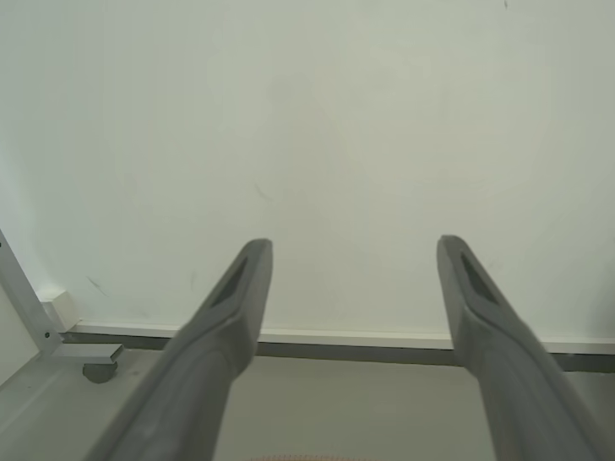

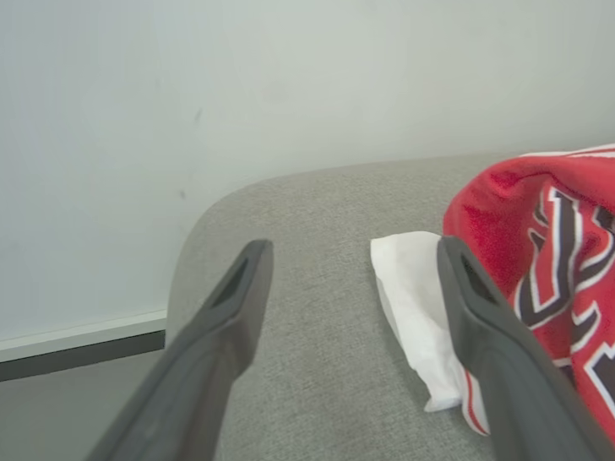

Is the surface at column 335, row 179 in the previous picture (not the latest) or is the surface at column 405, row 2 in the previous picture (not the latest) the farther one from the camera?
The surface at column 335, row 179 in the previous picture (not the latest).
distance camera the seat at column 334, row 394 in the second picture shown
0.212 metres.
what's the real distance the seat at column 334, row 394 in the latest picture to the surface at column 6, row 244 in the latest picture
0.487 metres.
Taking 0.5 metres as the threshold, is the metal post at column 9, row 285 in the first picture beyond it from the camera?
Yep.
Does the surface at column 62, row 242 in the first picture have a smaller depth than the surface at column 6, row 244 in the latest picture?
Nope.
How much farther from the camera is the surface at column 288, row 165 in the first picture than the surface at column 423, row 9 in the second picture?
0.250 metres.
